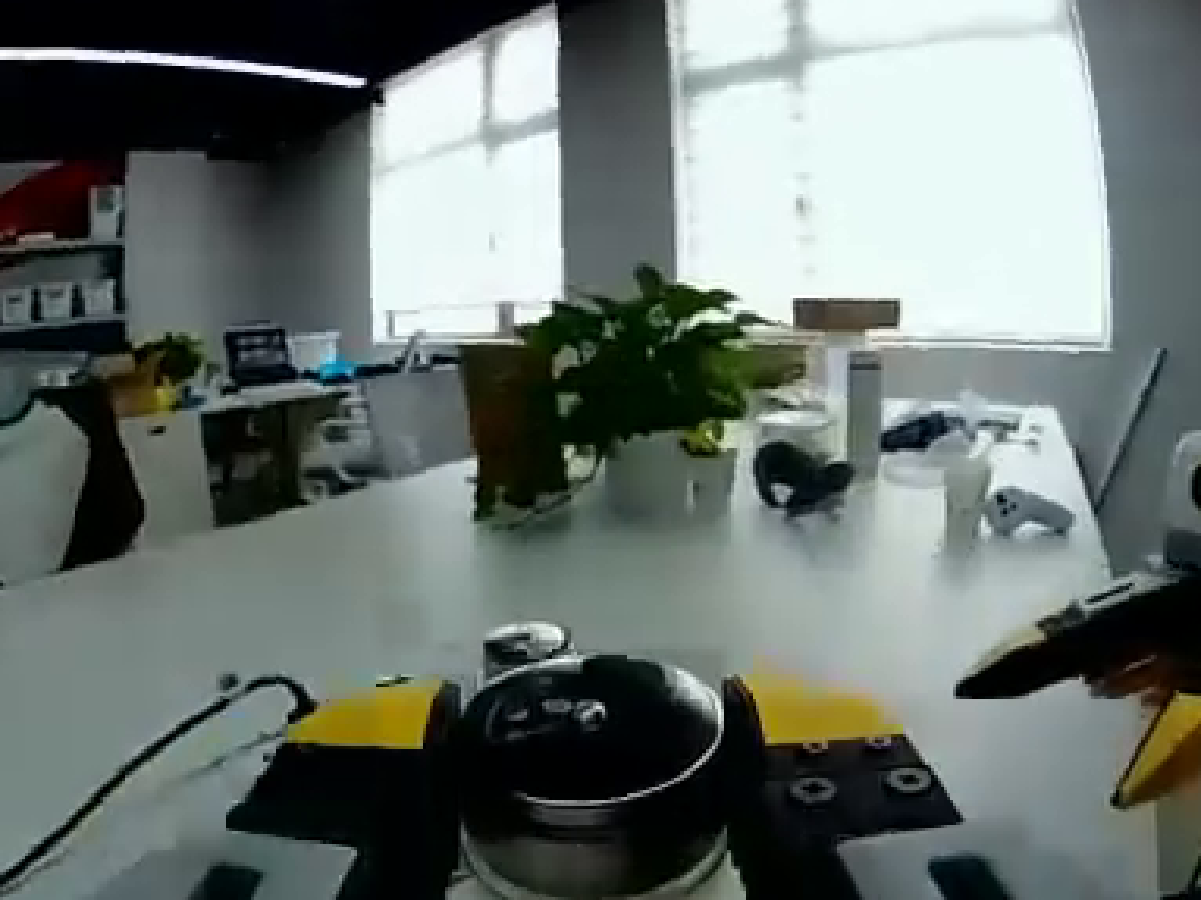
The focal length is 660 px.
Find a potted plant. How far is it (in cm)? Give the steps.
Pixel: (650, 368)
Opposite edges: (586, 449), (692, 286)
Span in pixels = sqrt((692 - 586)**2 + (449 - 286)**2) = 194 px
True span ~ 28.4 cm
Depth = focal length * true span / span in pixels = 660 * 28.4 / 194 = 96.6 cm
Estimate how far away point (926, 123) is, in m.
2.042
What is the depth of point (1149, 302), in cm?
158.5
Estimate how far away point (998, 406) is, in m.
1.616
